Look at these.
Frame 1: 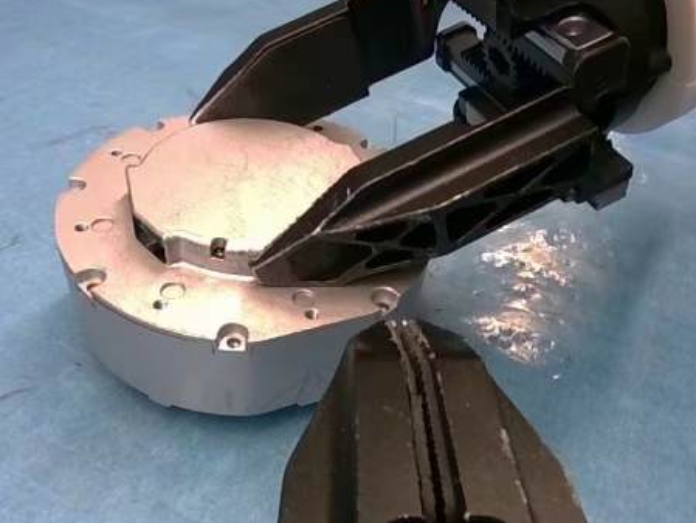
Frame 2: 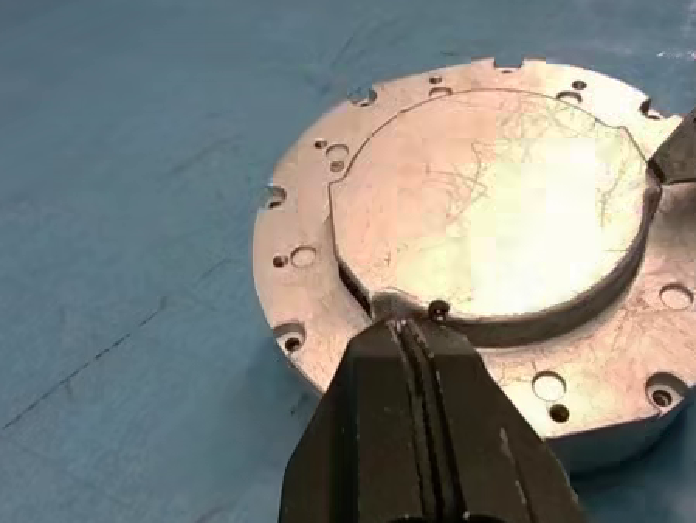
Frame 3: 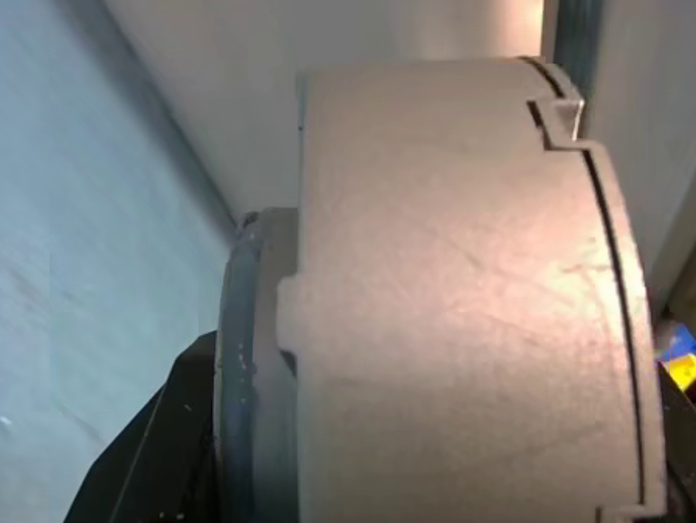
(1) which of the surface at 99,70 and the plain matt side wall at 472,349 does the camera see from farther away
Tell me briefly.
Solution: The surface at 99,70, it's more distant.
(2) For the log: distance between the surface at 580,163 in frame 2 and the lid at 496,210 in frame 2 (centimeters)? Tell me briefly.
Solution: Somewhere around 2 cm.
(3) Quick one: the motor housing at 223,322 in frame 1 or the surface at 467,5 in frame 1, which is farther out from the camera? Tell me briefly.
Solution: The surface at 467,5 in frame 1.
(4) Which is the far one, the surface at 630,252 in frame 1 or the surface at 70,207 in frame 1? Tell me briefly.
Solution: The surface at 630,252 in frame 1 is the more distant one.
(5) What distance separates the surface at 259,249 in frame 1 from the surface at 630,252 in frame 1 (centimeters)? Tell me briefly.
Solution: Around 15 cm.
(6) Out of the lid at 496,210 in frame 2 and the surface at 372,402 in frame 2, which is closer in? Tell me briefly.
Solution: It's the surface at 372,402 in frame 2.
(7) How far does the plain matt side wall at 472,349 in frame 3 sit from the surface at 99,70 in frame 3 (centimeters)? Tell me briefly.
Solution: ~41 cm
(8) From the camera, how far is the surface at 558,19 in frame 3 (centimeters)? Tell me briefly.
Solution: Somewhere near 64 cm.
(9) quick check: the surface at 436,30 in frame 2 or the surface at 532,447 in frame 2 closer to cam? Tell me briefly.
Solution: The surface at 532,447 in frame 2 is the nearer one.
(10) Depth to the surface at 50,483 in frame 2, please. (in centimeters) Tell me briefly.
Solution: Somewhere near 13 cm.
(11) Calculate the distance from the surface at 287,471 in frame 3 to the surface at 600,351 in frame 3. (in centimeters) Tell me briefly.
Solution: About 3 cm apart.
